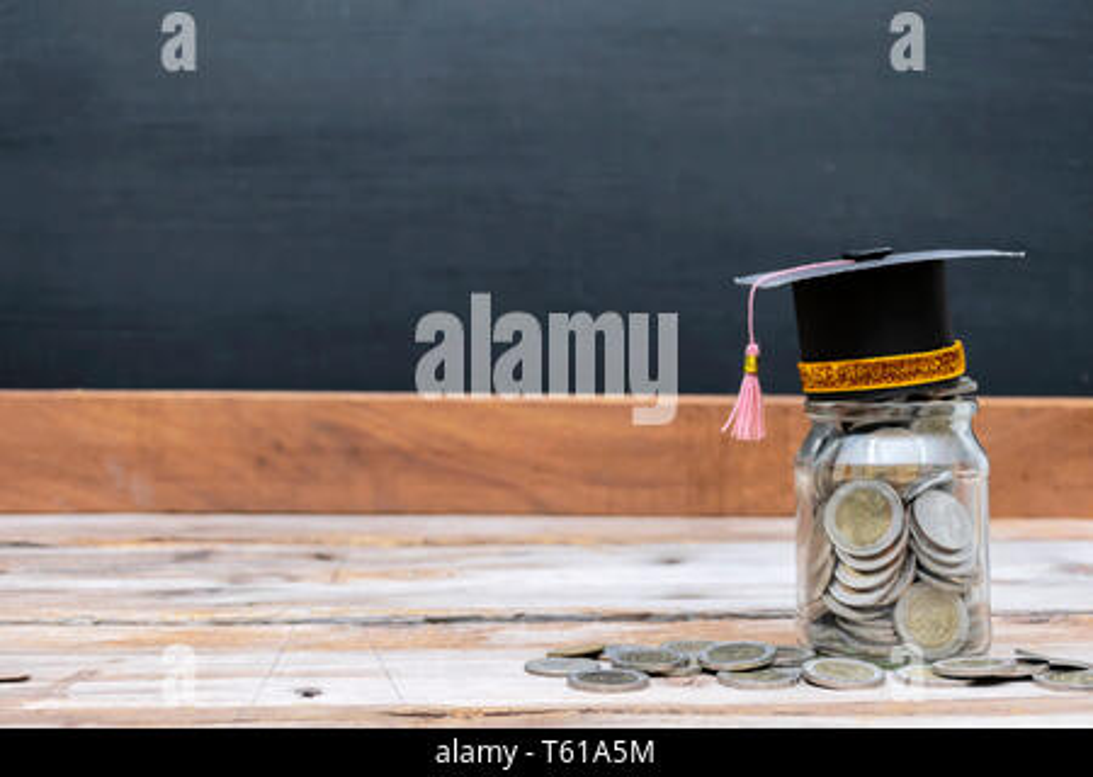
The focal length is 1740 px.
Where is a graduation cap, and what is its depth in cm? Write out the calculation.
Position in the image: (861, 329)
Endpoints: (722, 428), (1023, 256)
Size in the image = √((1023 - 722)² + (428 - 256)²) = 347 px
True size ≈ 11.2 cm
Depth = focal length × true size / size in the image = 1740 × 11.2 / 347 = 56.2 cm
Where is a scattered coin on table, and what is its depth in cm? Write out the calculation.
Position in the image: (844, 673)
Endpoints: (805, 671), (882, 676)
Size in the image = √((882 - 805)² + (676 - 671)²) = 77 px
True size ≈ 2.5 cm
Depth = focal length × true size / size in the image = 1740 × 2.5 / 77 = 56.5 cm
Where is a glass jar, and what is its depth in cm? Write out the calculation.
Position in the image: (892, 530)
Endpoints: (887, 401), (899, 661)
Size in the image = √((899 - 887)² + (661 - 401)²) = 260 px
True size ≈ 8.5 cm
Depth = focal length × true size / size in the image = 1740 × 8.5 / 260 = 56.9 cm
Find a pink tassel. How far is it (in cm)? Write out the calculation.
Position in the image: (751, 387)
Endpoints: (734, 438), (790, 268)
Size in the image = √((790 - 734)² + (438 - 268)²) = 179 px
True size ≈ 6.4 cm
Depth = focal length × true size / size in the image = 1740 × 6.4 / 179 = 62.2 cm
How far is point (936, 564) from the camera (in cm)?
55.5
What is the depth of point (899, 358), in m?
0.557
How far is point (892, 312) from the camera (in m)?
0.559
